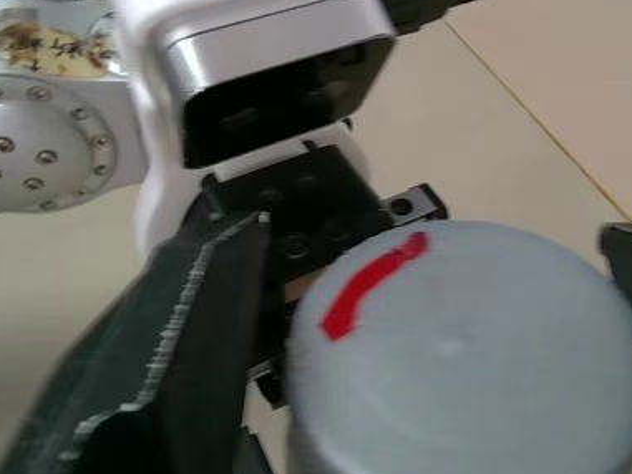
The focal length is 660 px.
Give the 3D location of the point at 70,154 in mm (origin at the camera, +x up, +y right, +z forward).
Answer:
(25, -74, 204)

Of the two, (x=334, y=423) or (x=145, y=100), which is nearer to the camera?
(x=334, y=423)

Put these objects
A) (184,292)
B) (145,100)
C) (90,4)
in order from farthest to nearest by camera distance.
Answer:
(90,4), (145,100), (184,292)

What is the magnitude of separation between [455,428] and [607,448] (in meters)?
0.017

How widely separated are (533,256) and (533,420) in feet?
0.083

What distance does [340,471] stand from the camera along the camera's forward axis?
0.242 feet

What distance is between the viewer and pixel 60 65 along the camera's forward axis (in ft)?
0.632

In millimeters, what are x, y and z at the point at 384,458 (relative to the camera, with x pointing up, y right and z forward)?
(-24, 8, 73)

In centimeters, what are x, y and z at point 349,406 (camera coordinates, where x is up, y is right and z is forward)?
(-2.0, 0.4, 7.8)

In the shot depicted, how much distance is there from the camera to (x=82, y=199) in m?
0.221

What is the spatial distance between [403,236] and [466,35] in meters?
0.473

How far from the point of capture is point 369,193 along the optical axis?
0.527 ft

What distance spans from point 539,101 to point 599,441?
1.380ft

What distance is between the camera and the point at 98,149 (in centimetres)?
20.8

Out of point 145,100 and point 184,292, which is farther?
point 145,100

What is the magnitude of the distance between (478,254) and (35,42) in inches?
6.21

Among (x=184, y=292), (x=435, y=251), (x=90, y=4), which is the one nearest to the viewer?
(x=184, y=292)

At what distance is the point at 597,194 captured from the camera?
1.254 ft

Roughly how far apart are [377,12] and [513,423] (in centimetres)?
7.2

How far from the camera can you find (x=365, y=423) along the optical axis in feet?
0.250

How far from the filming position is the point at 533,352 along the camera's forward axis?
0.080m

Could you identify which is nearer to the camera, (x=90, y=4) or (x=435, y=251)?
(x=435, y=251)

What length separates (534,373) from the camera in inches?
3.09
